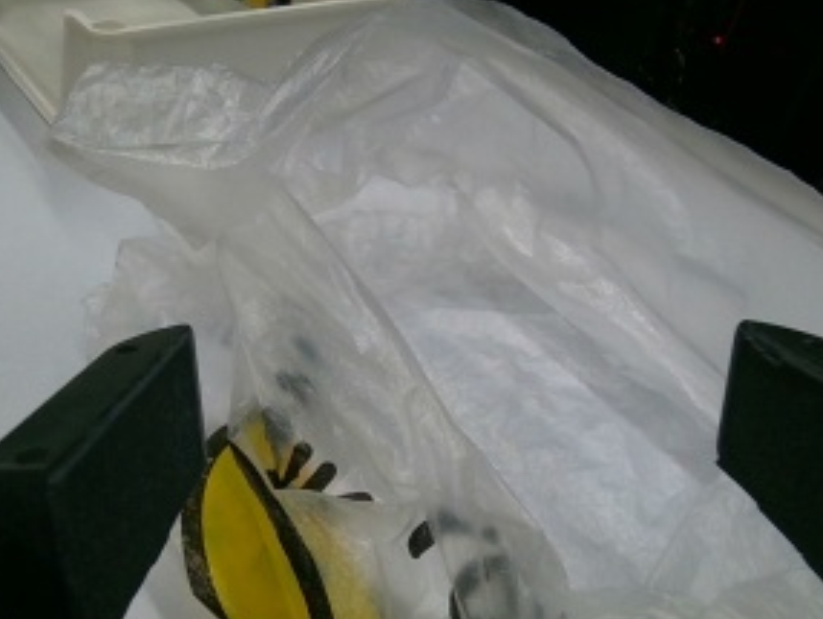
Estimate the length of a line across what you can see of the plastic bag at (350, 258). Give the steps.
Physical span ≈ 27.1 cm
Endpoints: (79, 87), (763, 519)
Apparent span = √((763 - 79)² + (519 - 87)²) = 809 px
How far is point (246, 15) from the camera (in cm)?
32.6
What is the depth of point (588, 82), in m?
0.210
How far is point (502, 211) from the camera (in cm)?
26.2
